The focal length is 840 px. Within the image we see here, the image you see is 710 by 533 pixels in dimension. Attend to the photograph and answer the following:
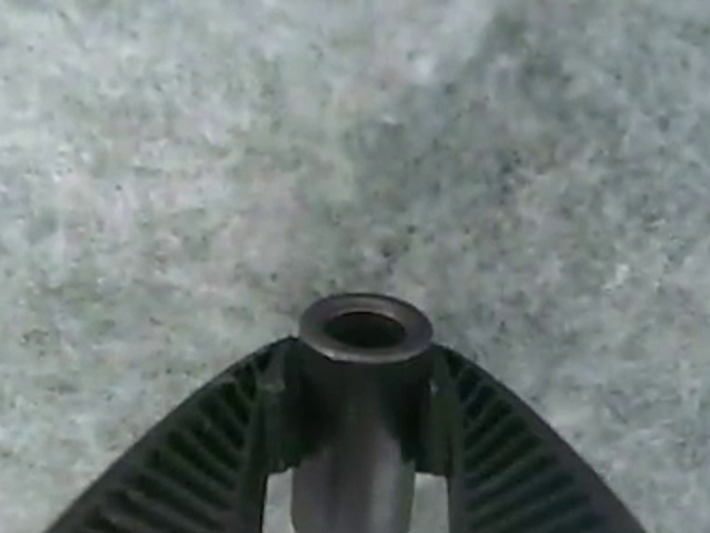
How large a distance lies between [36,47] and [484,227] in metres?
0.07

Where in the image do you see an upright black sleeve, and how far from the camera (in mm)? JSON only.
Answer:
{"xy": [359, 431], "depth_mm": 115}

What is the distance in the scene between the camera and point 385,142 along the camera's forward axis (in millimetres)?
128

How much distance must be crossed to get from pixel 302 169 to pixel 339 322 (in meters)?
0.03

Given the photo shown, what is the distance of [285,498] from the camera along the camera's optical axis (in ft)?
0.45

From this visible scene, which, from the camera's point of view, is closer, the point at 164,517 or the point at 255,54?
the point at 164,517

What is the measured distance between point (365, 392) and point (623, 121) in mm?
57

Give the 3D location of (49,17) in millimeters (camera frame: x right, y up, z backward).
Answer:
(-45, 37, -127)

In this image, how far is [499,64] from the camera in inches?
4.89

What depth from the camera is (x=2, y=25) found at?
5.04 inches

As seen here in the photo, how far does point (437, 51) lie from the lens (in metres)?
0.12

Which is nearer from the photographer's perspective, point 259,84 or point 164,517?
point 164,517

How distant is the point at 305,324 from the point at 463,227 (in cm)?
3.0

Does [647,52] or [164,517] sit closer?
[164,517]

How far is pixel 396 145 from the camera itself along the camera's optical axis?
0.13m

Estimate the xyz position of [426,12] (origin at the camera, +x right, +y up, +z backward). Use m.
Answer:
(0.011, 0.038, -0.123)

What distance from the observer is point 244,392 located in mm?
115

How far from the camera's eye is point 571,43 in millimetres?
123
